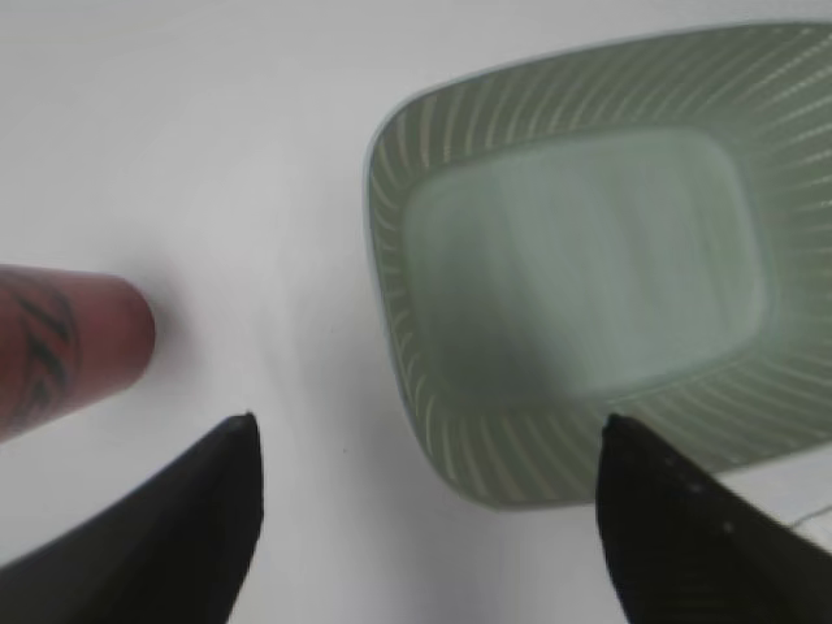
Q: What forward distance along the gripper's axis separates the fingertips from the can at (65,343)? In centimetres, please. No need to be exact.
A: about 10 cm
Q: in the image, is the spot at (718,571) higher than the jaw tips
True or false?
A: false
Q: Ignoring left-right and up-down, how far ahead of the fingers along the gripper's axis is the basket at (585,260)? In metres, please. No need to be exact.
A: about 0.19 m
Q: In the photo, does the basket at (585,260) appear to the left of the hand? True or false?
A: false
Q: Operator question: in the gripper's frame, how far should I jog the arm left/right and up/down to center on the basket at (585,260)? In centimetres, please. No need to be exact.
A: right by 8 cm, down by 2 cm
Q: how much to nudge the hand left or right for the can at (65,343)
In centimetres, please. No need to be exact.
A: left by 12 cm
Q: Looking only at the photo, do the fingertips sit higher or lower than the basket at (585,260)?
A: lower
